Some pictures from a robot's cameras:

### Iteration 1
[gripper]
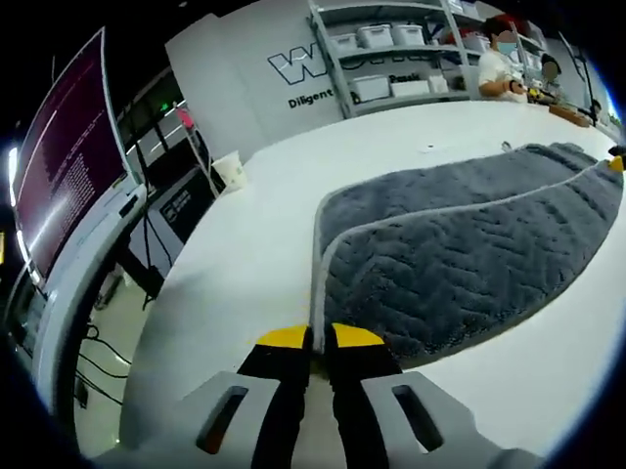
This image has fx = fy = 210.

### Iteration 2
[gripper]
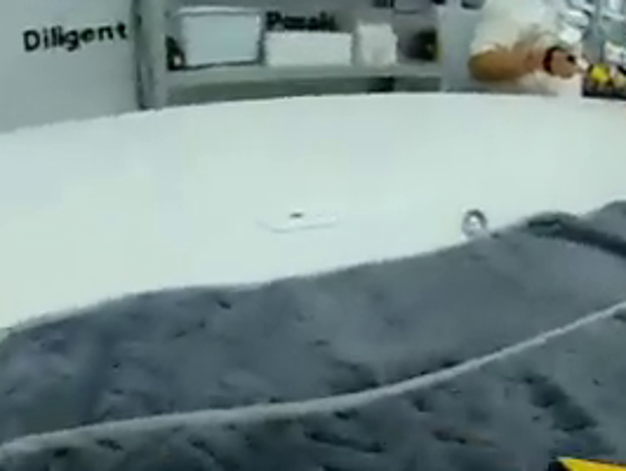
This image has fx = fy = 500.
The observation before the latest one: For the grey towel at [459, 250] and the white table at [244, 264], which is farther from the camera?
white table

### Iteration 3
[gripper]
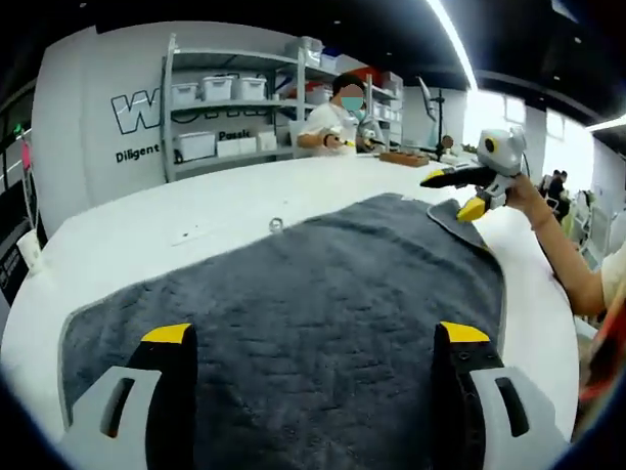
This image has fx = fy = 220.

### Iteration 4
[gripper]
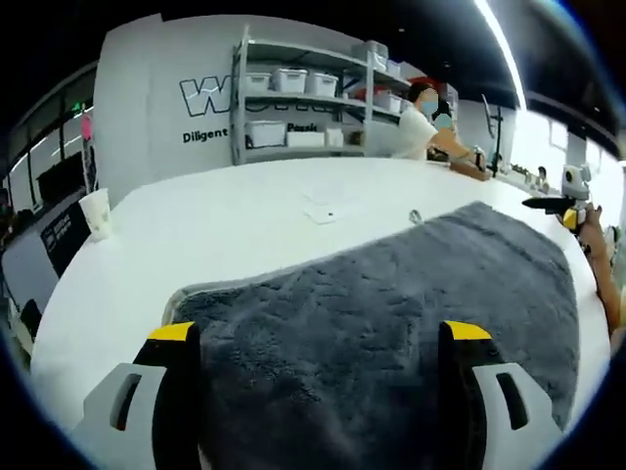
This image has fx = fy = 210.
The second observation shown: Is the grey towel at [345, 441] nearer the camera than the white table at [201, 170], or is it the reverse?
grey towel
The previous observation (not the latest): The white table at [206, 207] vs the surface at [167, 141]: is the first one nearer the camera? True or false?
true
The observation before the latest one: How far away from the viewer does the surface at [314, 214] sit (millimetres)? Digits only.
409
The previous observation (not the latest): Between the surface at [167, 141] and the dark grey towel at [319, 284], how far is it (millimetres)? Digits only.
1937
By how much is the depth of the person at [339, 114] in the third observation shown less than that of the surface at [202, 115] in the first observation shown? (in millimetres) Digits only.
483
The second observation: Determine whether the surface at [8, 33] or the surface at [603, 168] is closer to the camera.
surface at [603, 168]
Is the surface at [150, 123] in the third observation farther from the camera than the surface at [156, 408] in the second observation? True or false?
true
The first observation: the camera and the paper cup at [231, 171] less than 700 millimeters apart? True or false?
true
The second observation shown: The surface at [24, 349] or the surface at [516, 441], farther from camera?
surface at [24, 349]
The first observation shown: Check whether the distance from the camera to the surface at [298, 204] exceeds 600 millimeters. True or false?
false
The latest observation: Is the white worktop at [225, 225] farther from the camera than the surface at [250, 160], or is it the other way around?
surface at [250, 160]
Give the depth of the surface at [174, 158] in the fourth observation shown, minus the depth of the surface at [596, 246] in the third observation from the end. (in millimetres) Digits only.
1417
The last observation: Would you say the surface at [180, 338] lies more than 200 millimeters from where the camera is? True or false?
false
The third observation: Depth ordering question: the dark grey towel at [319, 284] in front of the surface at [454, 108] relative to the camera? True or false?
true
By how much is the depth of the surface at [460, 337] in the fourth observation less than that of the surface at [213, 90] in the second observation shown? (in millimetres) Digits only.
2346
